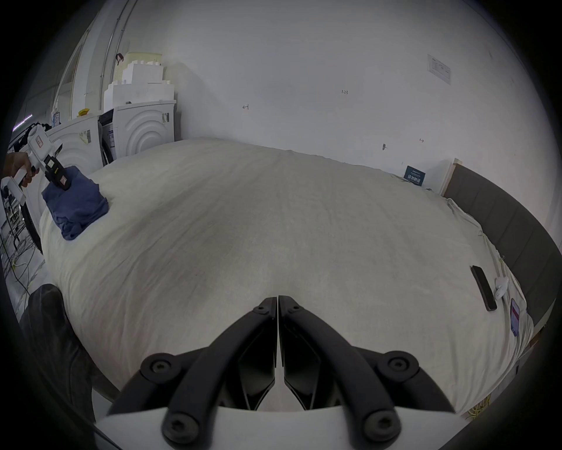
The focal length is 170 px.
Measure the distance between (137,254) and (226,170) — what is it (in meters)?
0.381

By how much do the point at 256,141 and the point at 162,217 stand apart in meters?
1.009

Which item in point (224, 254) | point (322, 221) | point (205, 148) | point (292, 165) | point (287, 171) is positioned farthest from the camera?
point (205, 148)

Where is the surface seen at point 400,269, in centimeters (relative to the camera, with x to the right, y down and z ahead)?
(22.0, 8.2, 25.1)

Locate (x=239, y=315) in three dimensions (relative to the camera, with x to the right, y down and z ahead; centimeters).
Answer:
(-4.7, 10.1, 16.7)

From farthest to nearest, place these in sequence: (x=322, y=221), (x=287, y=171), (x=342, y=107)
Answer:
1. (x=342, y=107)
2. (x=287, y=171)
3. (x=322, y=221)

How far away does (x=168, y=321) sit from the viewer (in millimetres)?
139

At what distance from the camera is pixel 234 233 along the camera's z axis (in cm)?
27.3

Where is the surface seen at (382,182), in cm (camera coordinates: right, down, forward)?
(48.4, -20.4, 69.0)

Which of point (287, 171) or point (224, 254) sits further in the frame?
point (287, 171)

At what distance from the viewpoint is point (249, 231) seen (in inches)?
11.22

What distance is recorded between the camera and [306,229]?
31.1cm

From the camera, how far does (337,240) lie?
0.295 metres

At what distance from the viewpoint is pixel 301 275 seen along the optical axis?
224mm

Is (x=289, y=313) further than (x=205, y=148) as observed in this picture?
No

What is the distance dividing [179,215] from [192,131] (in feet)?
4.176

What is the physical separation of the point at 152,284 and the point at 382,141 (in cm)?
128.7

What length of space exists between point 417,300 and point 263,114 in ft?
4.044

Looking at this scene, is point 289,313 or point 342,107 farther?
point 342,107

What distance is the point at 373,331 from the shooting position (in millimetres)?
162

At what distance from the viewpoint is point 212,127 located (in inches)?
43.13

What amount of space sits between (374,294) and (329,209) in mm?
229

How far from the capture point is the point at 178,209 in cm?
30.4
